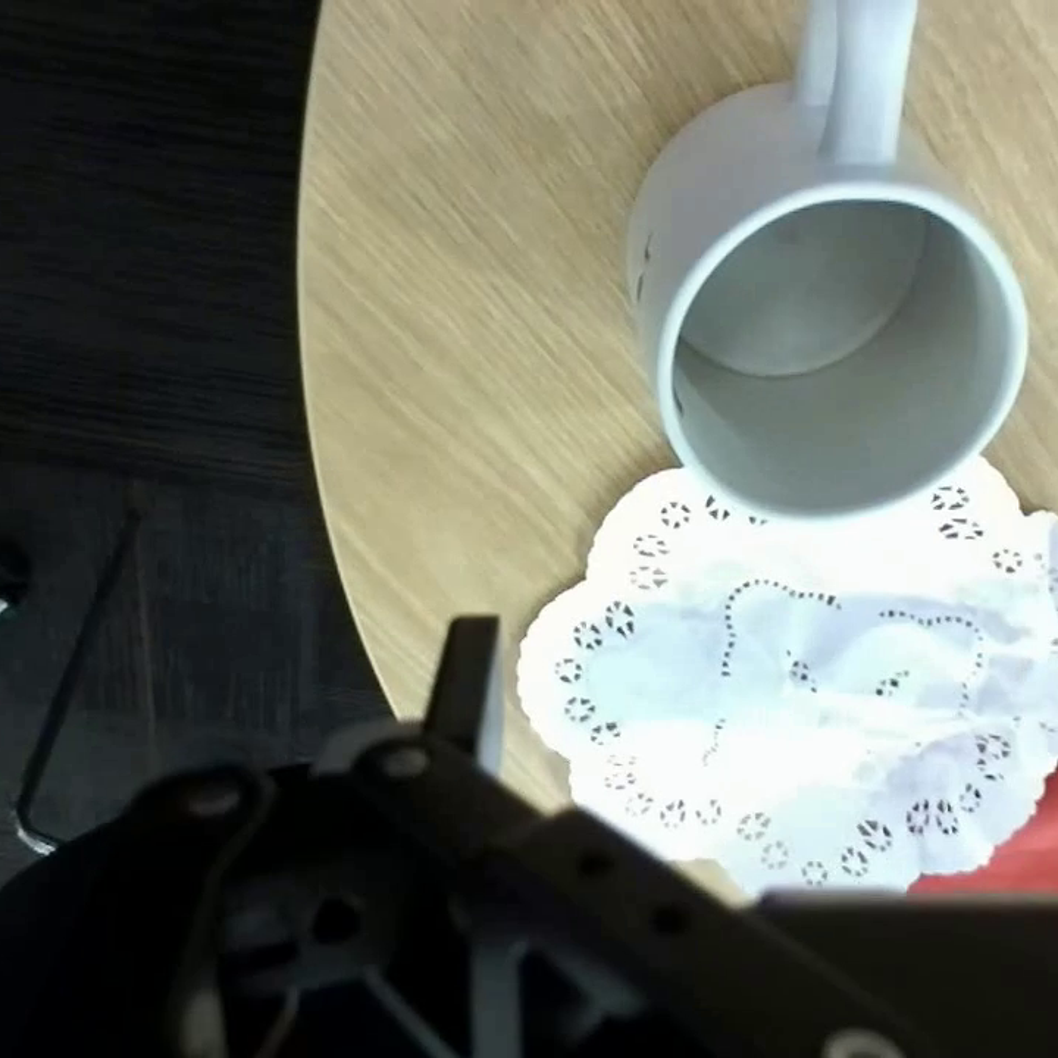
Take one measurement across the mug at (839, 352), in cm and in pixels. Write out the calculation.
Actual span ≈ 12.2 cm
Edge pixels: (745, 91), (894, 502)
Span in the image = √((894 − 745)² + (502 − 91)²) = 437 px
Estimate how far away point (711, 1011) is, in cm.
7.3
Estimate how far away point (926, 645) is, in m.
0.40
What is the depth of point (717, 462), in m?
0.29
